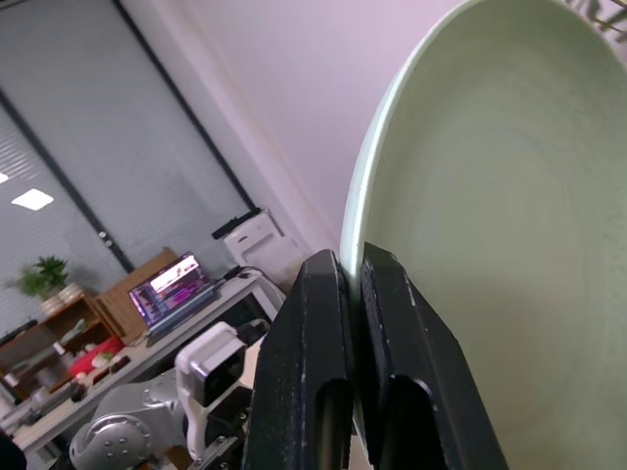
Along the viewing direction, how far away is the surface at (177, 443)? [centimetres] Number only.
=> 33.1
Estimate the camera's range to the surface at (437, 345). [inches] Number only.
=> 2.6
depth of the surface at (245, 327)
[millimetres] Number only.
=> 325
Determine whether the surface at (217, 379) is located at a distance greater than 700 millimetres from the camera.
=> no
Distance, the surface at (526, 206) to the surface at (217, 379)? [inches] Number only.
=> 9.2
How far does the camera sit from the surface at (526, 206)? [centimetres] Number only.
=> 14.6
